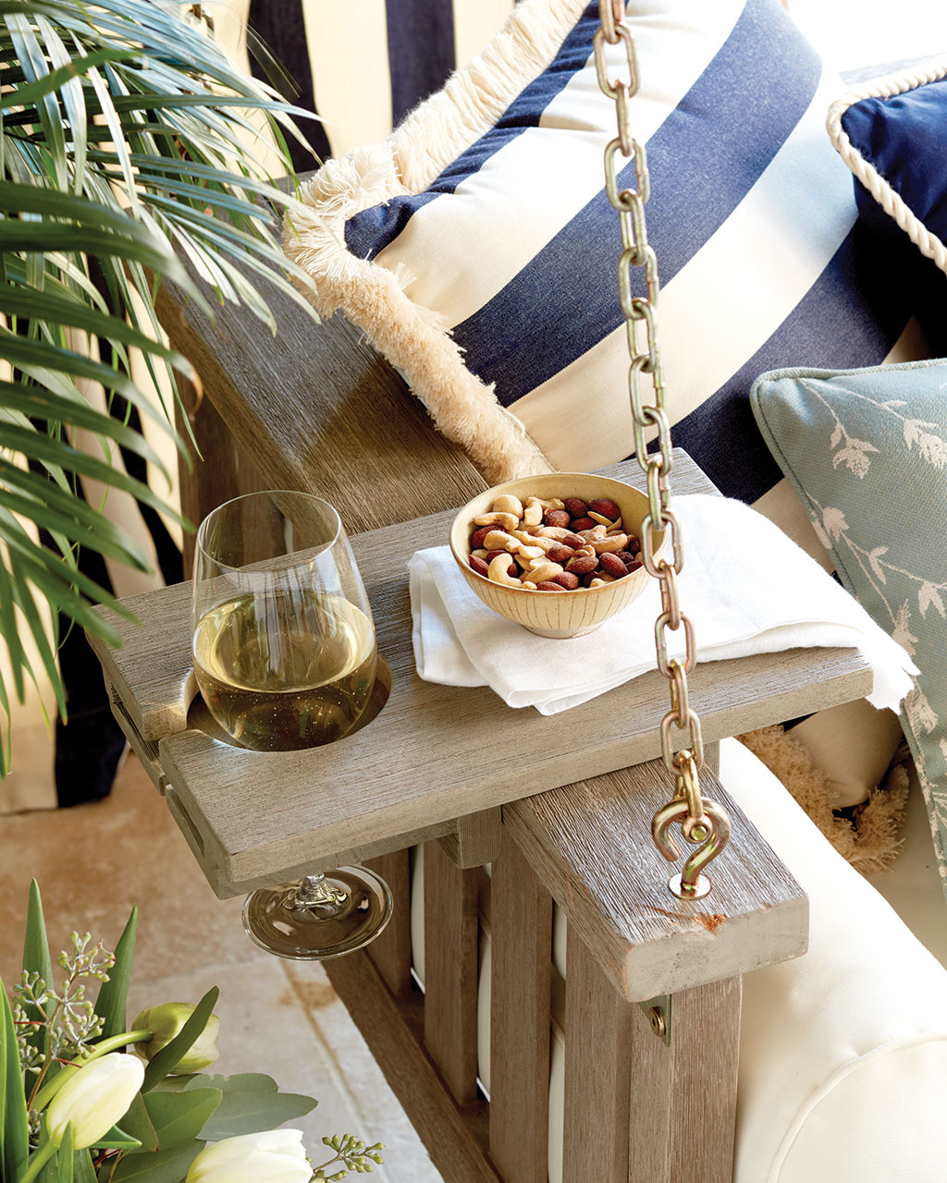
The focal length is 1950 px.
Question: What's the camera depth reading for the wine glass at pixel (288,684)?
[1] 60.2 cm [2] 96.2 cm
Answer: [2] 96.2 cm

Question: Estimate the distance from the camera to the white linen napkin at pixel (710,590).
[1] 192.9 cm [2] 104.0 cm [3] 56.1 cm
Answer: [2] 104.0 cm

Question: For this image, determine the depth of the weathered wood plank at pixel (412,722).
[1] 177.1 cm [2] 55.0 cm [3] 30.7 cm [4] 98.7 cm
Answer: [4] 98.7 cm

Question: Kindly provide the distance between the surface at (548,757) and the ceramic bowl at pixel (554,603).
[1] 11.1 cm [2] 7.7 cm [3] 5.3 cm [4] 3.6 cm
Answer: [2] 7.7 cm

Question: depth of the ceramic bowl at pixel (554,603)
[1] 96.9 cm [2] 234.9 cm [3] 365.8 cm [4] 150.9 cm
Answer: [1] 96.9 cm

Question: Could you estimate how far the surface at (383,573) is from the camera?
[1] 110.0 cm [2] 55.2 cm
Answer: [1] 110.0 cm

